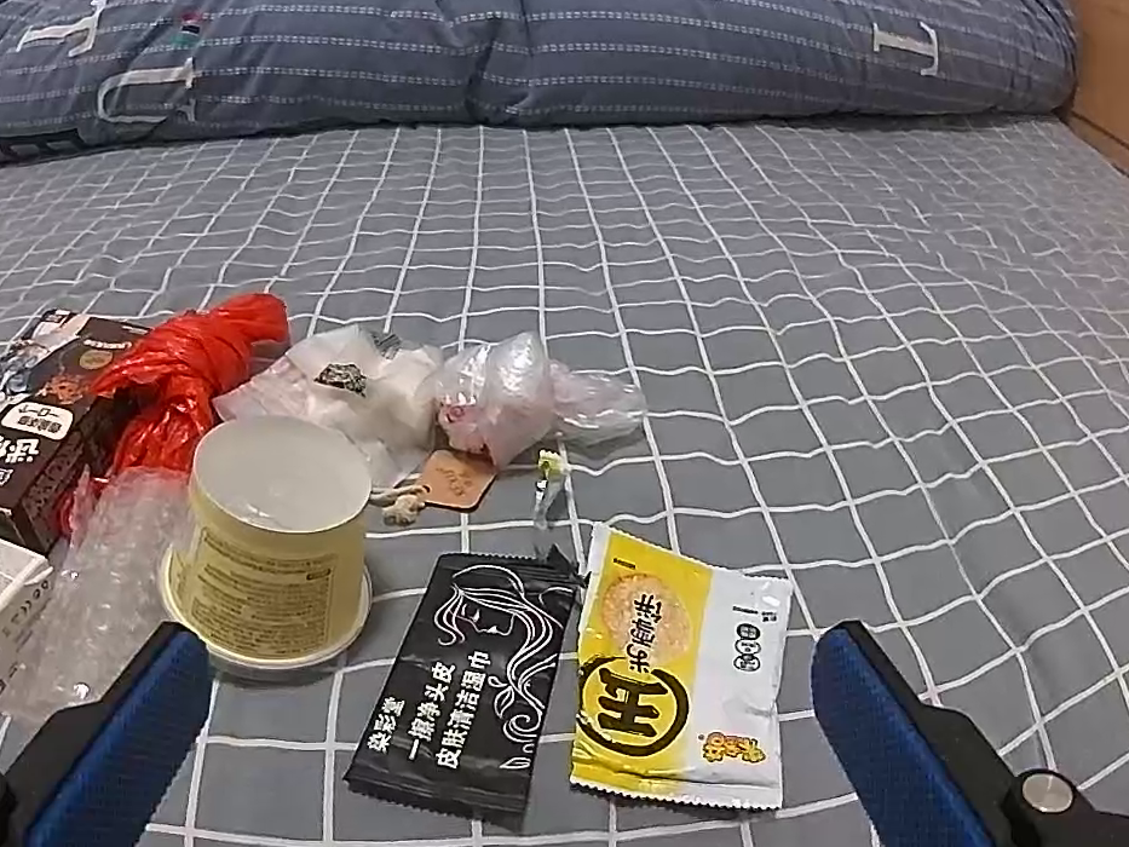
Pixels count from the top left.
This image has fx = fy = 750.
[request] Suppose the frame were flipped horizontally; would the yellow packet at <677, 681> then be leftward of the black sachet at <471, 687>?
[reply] yes
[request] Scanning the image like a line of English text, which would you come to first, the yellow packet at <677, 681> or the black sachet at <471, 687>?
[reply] the black sachet
